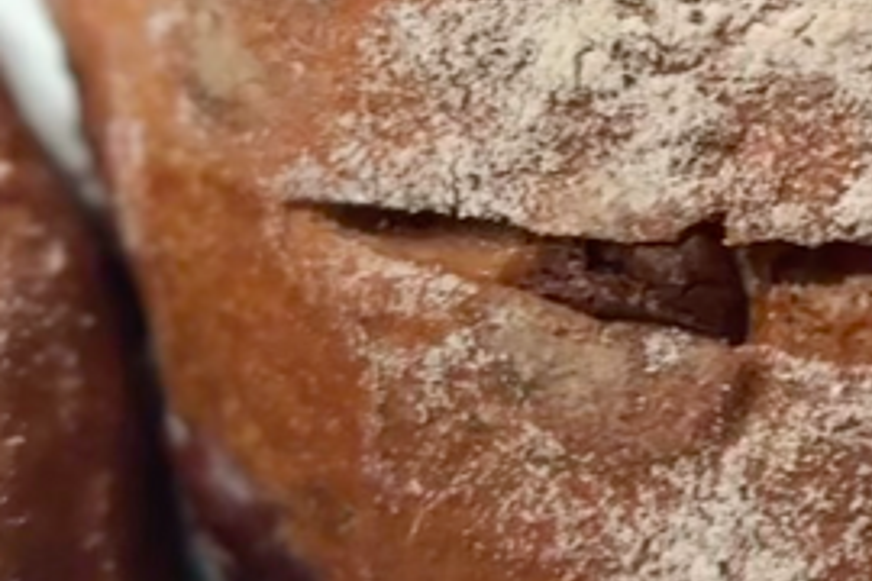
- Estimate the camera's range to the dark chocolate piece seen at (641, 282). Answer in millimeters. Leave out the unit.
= 296
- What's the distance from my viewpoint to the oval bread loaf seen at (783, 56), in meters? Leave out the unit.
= 0.298
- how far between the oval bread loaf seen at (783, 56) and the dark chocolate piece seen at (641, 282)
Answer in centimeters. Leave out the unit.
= 2.1
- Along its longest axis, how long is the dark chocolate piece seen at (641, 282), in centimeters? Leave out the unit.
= 1.8
